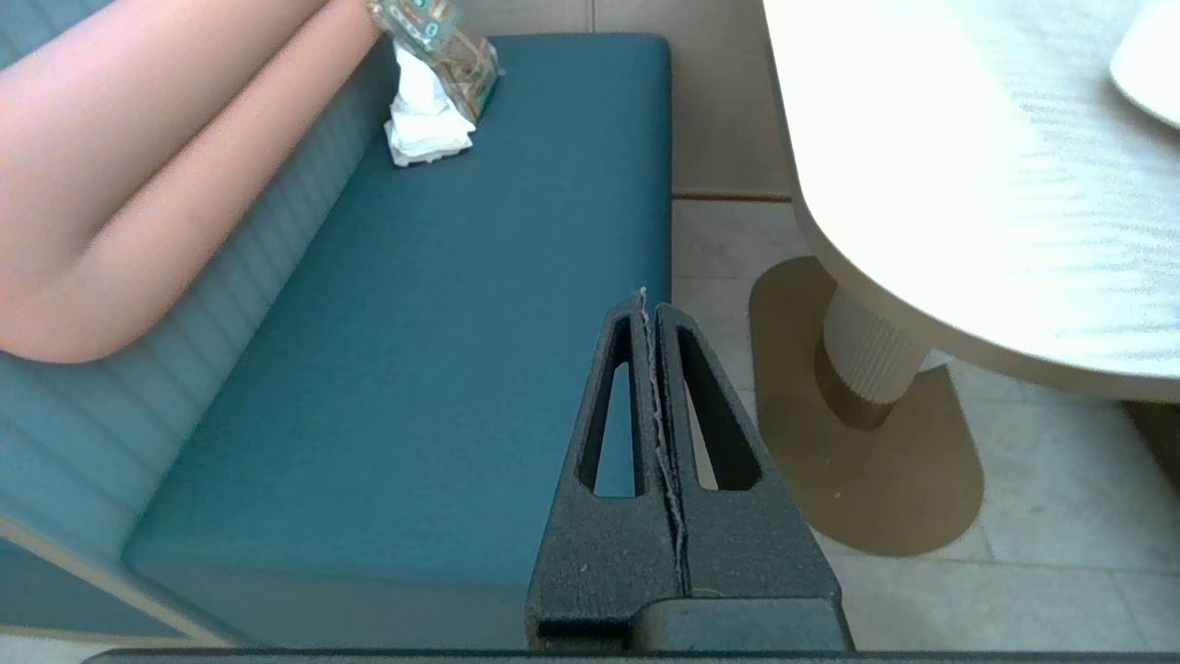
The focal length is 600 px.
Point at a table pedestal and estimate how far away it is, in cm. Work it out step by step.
Location: (867, 370)
Endpoints: (822, 338), (902, 396)
Size in pixels = sqrt((902 - 822)^2 + (396 - 338)^2) = 99 px
True size: about 17.4 cm
Depth = focal length * true size / size in pixels = 600 * 17.4 / 99 = 105.5 cm
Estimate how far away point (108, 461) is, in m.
0.586
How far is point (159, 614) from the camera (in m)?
0.679
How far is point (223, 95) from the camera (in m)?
0.655
